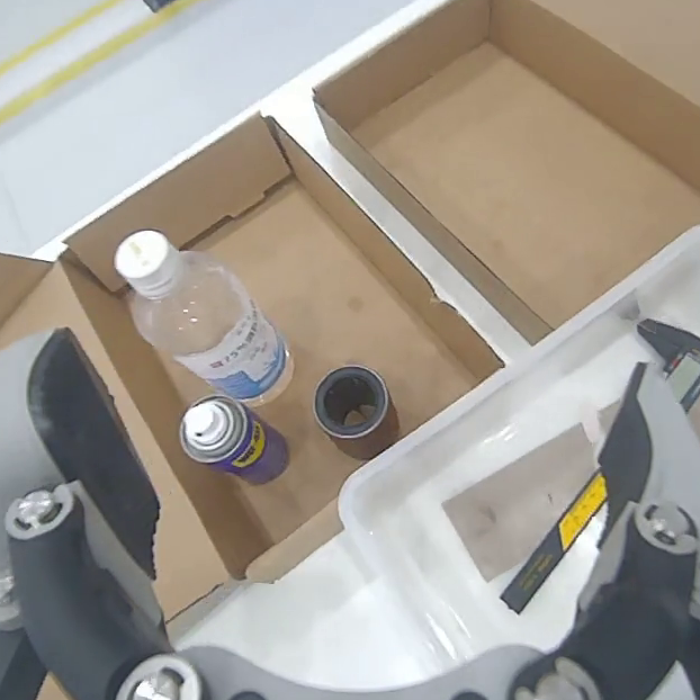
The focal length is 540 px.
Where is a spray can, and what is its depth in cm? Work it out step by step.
Pixel: (233, 440)
Edges: (221, 471), (250, 408)
Size in the image = sqrt((250 - 221)^2 + (471 - 408)^2) = 69 px
Actual size ≈ 4.4 cm
Depth = focal length * actual size / size in the image = 540 * 4.4 / 69 = 34.4 cm
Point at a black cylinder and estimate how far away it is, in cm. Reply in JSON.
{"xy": [368, 423], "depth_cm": 34.2}
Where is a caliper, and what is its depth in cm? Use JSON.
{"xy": [689, 366], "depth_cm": 37.7}
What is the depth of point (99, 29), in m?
2.075
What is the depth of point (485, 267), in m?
0.382
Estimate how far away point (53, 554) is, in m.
0.077
